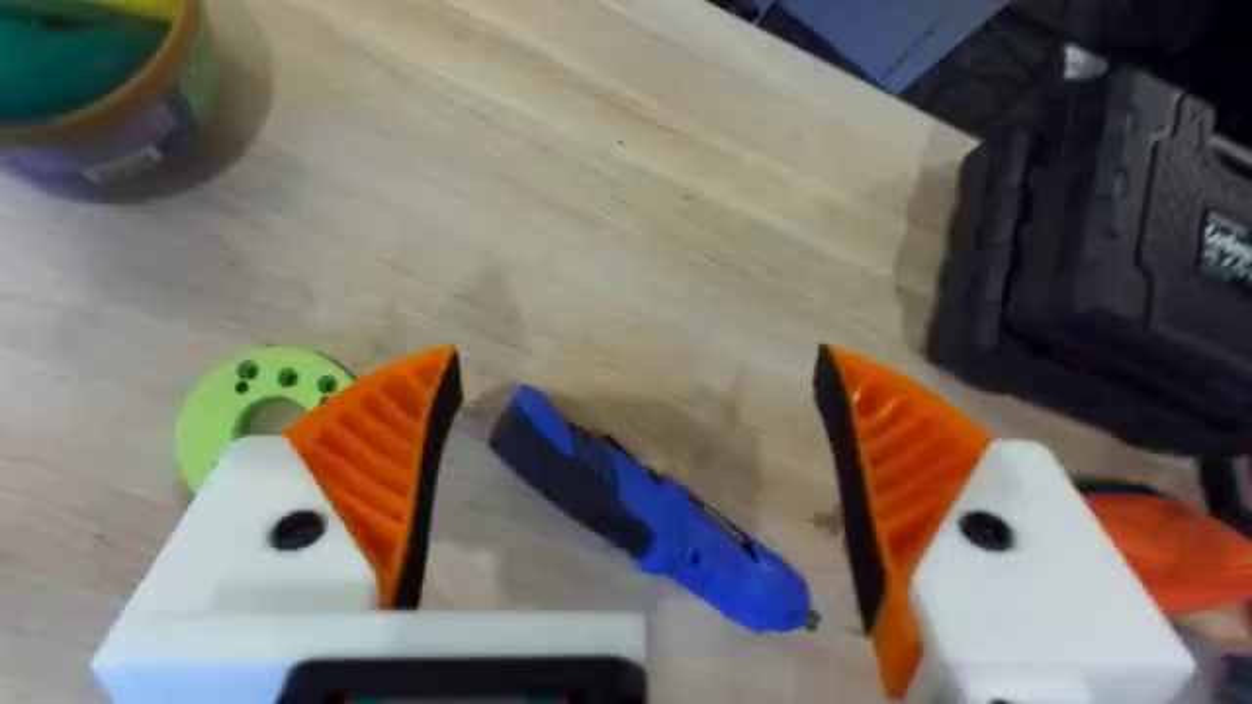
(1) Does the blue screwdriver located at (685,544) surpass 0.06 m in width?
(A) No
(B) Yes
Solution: A
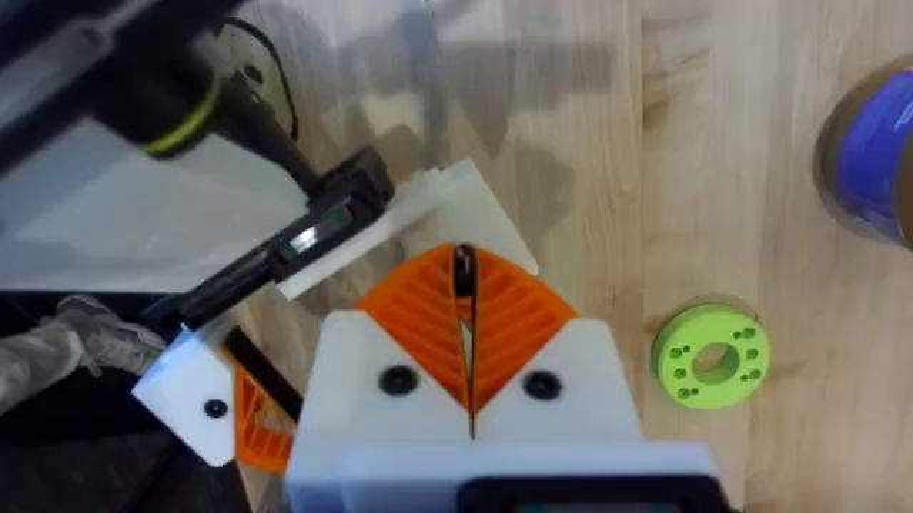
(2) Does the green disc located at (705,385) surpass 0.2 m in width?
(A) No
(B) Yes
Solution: A
